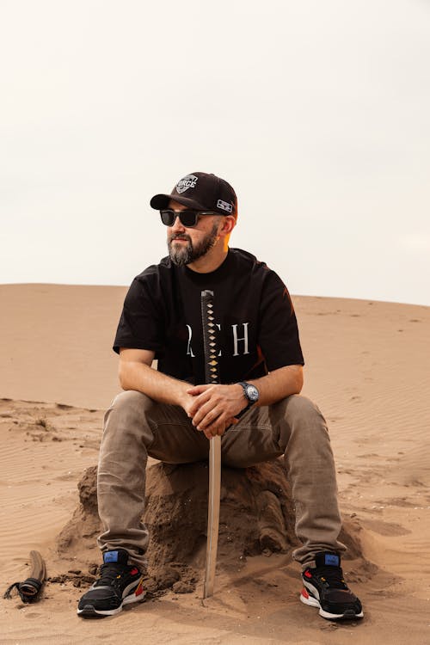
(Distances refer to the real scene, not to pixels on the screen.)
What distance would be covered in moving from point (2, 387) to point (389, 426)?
7.60 m

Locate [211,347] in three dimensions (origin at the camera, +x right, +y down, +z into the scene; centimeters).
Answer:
(-2, 12, 373)

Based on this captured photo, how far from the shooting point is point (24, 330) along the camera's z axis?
790 inches

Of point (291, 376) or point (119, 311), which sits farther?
point (119, 311)

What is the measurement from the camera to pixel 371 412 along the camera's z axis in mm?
12617

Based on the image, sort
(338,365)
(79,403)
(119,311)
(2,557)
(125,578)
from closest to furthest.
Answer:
(125,578) < (2,557) < (79,403) < (338,365) < (119,311)

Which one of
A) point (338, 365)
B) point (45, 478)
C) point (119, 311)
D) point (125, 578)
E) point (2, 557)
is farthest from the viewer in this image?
point (119, 311)

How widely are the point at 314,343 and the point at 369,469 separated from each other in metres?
10.9

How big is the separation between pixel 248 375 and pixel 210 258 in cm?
64

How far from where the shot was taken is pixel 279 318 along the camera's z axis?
395 centimetres

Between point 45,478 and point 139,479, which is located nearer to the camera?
point 139,479

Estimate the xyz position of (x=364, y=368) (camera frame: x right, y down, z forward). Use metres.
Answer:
(3.12, 0.96, 16.39)

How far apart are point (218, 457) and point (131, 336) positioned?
75 centimetres

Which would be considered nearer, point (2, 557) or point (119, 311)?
point (2, 557)

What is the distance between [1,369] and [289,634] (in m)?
14.0

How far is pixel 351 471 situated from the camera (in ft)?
25.8

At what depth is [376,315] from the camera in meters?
22.7

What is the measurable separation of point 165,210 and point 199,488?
1.53 m

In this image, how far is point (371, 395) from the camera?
1400 cm

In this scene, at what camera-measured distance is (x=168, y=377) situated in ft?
12.4

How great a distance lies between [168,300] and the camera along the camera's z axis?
4.01 m

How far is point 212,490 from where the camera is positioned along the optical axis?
3.72 metres

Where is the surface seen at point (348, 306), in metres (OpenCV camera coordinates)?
(4.15, -0.49, 24.33)
